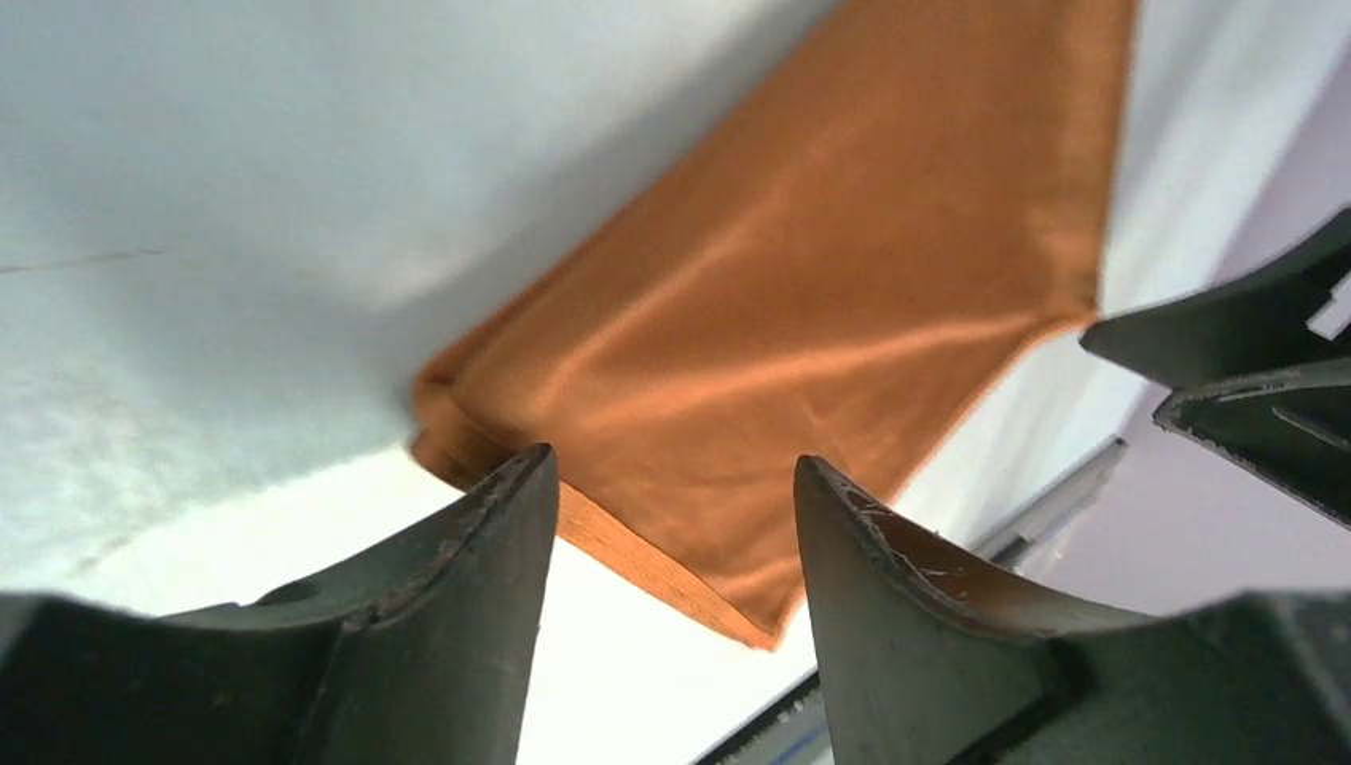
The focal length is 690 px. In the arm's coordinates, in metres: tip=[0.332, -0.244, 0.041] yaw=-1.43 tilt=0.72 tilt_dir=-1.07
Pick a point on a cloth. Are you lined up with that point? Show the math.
Cloth: pixel (791, 314)
Going straight down, the gripper lands at: (598, 405)
Offset right in the picture ≈ 0.068 m
Offset up in the picture ≈ -0.002 m
Picture right, in the arm's axes = (cos(yaw), sin(yaw)) = (cos(-1.43), sin(-1.43)) = (0.140, -0.990)
Picture up, in the arm's axes = (-sin(yaw), cos(yaw)) = (0.990, 0.140)
Move = offset right × picture right + offset up × picture up = 0.068 × (0.140, -0.990) + (-0.002) × (0.990, 0.140) = (0.008, -0.068) m
Target = tip + move = (0.332, -0.244) + (0.008, -0.068) = (0.340, -0.312) m
Length of the move = √(0.008² + (-0.068)²) = 0.068 m
Lined up (within 0.02 m)? 0.068 ≥ 0.02, so no
